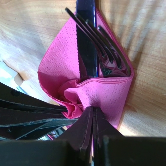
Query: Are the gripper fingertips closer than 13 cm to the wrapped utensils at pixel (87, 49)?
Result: Yes
